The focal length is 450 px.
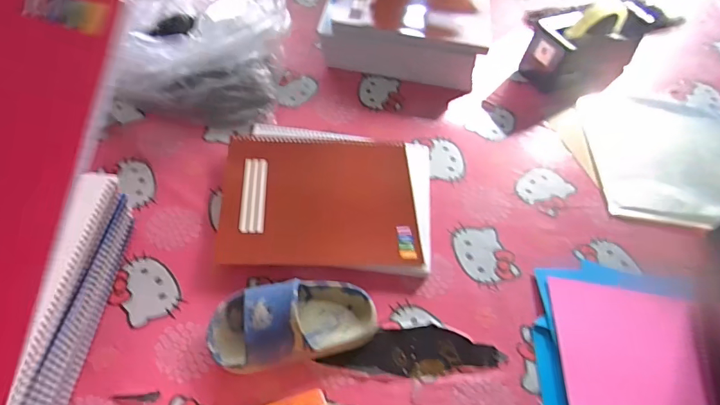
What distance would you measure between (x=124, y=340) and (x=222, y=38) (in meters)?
0.397

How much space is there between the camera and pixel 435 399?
18.70 inches

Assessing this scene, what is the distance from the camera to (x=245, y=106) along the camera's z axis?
2.165 feet

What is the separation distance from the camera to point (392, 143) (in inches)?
25.97

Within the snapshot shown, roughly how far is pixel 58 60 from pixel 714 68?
1135 millimetres

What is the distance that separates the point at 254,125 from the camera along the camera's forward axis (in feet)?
2.120

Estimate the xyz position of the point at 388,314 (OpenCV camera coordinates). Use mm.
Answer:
(32, 130, 521)

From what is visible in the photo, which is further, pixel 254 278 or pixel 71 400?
pixel 254 278

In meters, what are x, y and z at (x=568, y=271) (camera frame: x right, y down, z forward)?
(0.265, 0.089, 0.600)

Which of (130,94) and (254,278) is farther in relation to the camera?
(130,94)

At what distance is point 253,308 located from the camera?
1.506 ft

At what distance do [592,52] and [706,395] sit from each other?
51.1 centimetres

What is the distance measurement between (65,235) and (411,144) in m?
0.455

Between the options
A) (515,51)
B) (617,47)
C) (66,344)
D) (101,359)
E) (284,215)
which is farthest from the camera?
(515,51)

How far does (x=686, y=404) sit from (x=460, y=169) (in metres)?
0.368

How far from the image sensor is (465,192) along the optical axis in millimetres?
640

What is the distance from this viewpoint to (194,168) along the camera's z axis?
0.602 meters

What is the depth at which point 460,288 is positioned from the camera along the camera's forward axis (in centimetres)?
55.1

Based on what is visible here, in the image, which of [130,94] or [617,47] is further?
[617,47]

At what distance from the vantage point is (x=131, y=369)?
0.448 m

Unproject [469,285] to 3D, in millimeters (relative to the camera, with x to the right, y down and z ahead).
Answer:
(131, 101, 557)

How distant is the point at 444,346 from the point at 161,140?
0.469 m

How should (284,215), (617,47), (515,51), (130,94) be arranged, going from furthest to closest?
(515,51)
(617,47)
(130,94)
(284,215)
